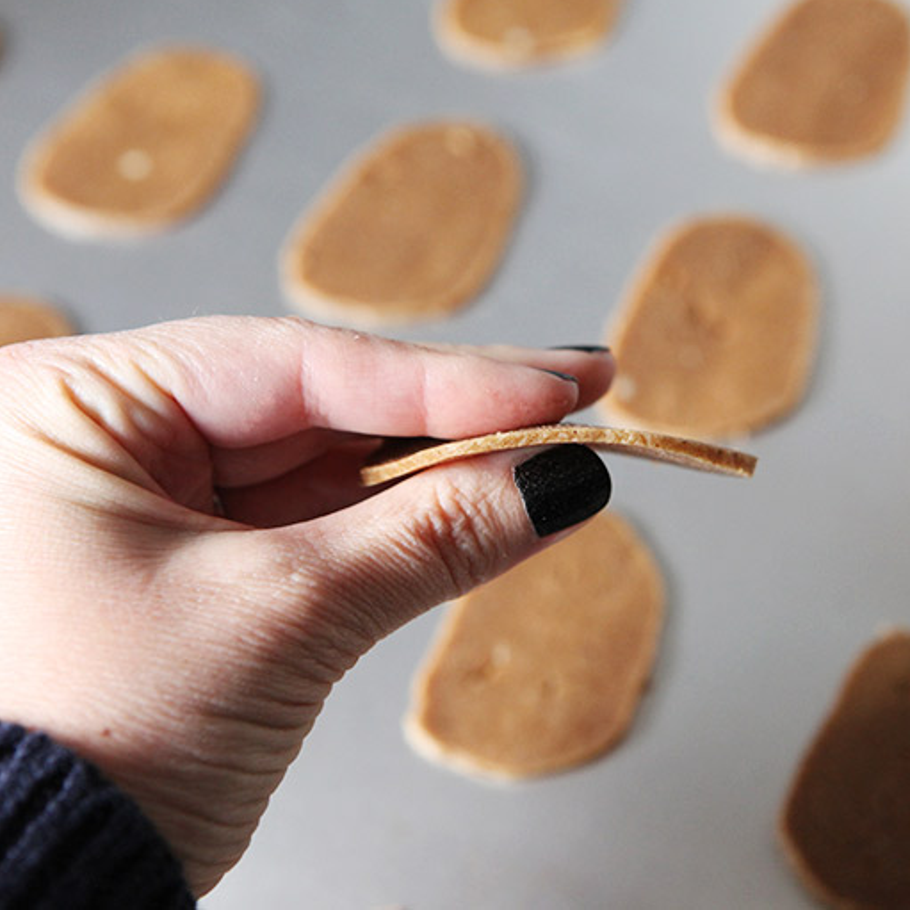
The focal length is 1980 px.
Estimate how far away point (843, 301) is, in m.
0.52
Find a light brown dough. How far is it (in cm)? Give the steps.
Position in the image: (558, 433)
Endpoints: (358, 472), (750, 455)
Size in pixels = sqrt((750 - 358)^2 + (472 - 455)^2) = 392 px
Real size ≈ 6.2 cm
Distance from the camera = focal length * real size / size in pixels = 1980 * 6.2 / 392 = 31.3 cm
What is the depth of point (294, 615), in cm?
30.4
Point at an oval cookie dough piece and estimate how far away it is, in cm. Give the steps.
Position in the image: (542, 659)
Endpoints: (438, 761), (649, 554)
Size in pixels = sqrt((649 - 438)^2 + (761 - 554)^2) = 296 px
Real size ≈ 6.7 cm
Distance from the camera = focal length * real size / size in pixels = 1980 * 6.7 / 296 = 44.8 cm
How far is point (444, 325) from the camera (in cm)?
51.9
